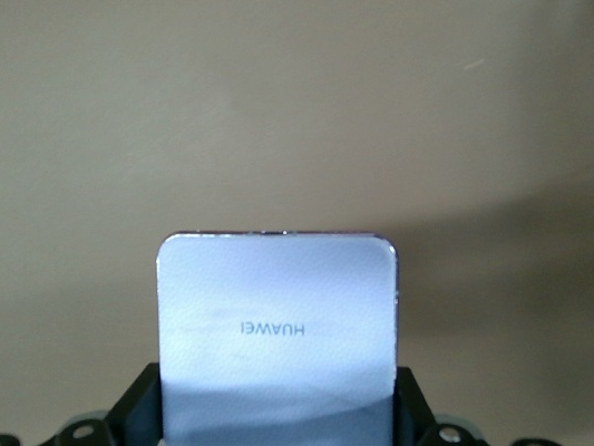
Point column 286, row 434 and point column 30, row 71: how much farther off is the second one? Tell me briefly.
Answer: by 8.5 inches
depth check: the pale lavender phone at column 279, row 341 beyond point column 495, row 90? Reply YES or NO.
Answer: NO
i need the depth for point column 471, row 60
Tell me briefly.
Answer: I'd say 13.1 inches.
Distance of point column 495, row 90 relative to point column 26, row 391? Tell me briefly.
Answer: About 18.5 inches apart.
Report the point-to-point distance between the pale lavender phone at column 279, row 341 and point column 362, row 430. Tell me briefly.
Answer: They're about 1.5 inches apart.
